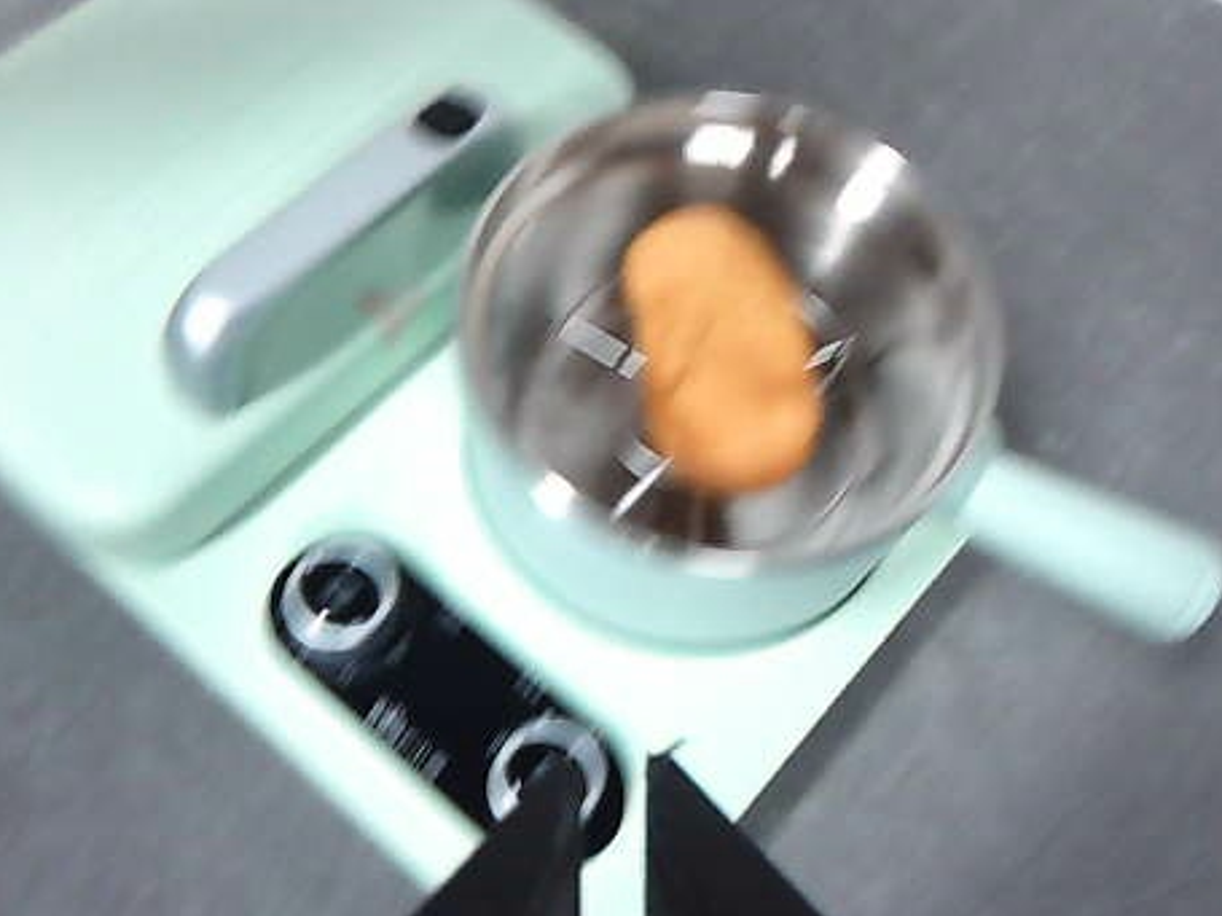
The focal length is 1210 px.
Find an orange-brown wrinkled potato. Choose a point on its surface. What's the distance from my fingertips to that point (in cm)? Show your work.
Where the fingertips would meet: pixel (619, 800), depth ≈ 12.3 cm
Orange-brown wrinkled potato: pixel (721, 377), depth ≈ 34.1 cm
Ahead = object depth − fingertip depth = 34.1 − 12.3 = 21.8 cm
Right of the fingertips ≈ 3.0 cm
Down from the fingertips ≈ -6.7 cm
Straight-line distance = √(ahead² + right² + down²) = √(21.8² + 3.0² + (-6.7)²) = 23.0 cm
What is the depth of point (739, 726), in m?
0.386
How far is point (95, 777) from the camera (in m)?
0.416
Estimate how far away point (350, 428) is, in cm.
41.4
